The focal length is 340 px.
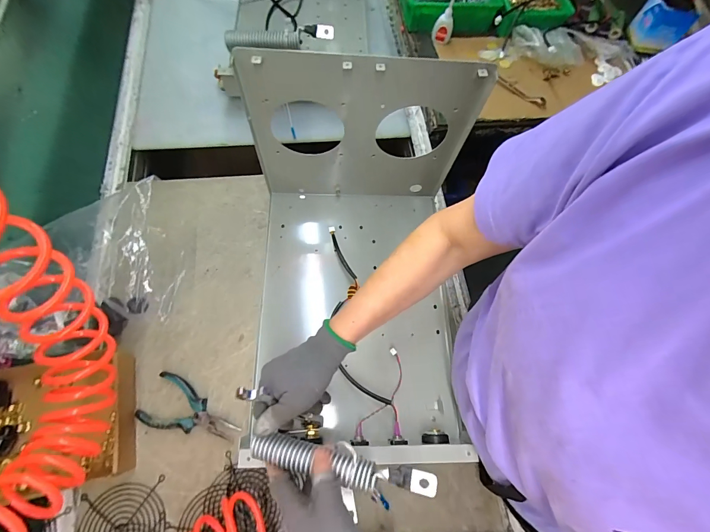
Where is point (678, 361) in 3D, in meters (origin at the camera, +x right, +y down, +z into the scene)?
(0.169, 0.050, 0.176)

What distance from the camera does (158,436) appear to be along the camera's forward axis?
1.678ft

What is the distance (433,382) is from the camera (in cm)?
55.9

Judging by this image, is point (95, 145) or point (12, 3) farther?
point (12, 3)

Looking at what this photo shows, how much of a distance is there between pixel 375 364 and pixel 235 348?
0.239 metres

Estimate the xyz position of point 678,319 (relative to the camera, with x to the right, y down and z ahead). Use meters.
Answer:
(0.168, 0.028, 0.174)

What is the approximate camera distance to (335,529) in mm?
311

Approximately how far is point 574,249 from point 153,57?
0.943m

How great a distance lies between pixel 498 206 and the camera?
31.2 cm

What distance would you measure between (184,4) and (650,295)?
1143mm

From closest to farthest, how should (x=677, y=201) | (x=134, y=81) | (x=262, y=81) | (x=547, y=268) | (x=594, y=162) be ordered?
(x=677, y=201)
(x=594, y=162)
(x=547, y=268)
(x=262, y=81)
(x=134, y=81)

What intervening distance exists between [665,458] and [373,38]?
3.247ft

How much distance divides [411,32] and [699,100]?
0.868 meters

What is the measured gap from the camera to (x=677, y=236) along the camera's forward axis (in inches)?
6.98

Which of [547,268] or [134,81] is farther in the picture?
[134,81]

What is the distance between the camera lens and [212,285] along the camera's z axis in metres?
0.601

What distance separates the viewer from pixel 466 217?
36.5cm

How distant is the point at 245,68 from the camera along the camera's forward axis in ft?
1.340

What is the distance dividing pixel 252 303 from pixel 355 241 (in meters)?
0.220

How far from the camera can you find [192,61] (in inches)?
30.31

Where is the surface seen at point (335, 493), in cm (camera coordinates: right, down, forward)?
(-2.0, 22.5, 33.2)

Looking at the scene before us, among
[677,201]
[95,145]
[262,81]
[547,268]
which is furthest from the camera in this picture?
[95,145]

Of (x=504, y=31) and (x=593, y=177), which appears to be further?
(x=504, y=31)
